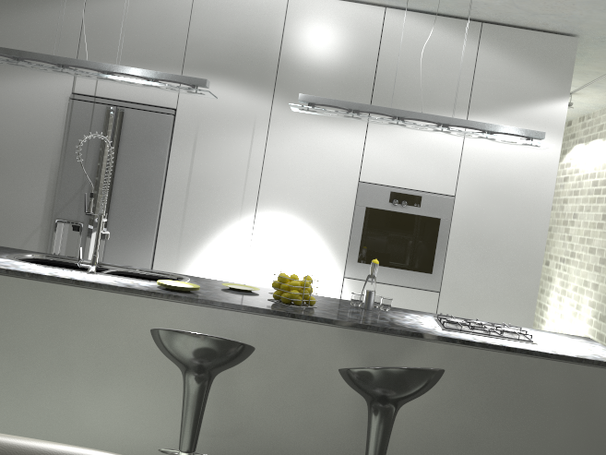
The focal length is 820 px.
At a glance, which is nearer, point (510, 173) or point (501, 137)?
point (501, 137)

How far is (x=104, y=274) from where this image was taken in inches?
172

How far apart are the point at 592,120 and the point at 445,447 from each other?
6031 mm

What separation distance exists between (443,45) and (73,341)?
10.9 feet

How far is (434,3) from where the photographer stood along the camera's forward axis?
5556 mm

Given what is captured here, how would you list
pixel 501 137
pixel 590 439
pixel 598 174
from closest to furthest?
pixel 590 439
pixel 501 137
pixel 598 174

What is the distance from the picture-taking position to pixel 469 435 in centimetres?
397

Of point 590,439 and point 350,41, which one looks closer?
point 590,439

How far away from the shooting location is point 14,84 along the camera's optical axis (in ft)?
19.6

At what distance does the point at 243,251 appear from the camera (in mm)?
5923

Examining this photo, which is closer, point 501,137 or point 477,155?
point 501,137

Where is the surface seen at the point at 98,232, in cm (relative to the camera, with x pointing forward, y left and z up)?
(437, 107, -2)

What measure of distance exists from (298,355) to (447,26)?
115 inches

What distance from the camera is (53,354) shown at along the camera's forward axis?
13.4 ft

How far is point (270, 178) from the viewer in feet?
19.4

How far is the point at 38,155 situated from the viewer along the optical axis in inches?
236

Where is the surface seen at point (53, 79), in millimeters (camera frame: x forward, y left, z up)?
(5969, 1788, 1059)

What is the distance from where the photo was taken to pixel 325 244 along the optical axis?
5888mm

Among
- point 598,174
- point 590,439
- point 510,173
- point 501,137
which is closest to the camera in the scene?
point 590,439

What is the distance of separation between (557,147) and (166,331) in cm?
351

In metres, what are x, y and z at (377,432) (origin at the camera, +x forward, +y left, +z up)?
(3.49, -0.32, -0.87)

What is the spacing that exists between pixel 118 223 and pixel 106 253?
9.0 inches

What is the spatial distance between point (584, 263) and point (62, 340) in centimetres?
604
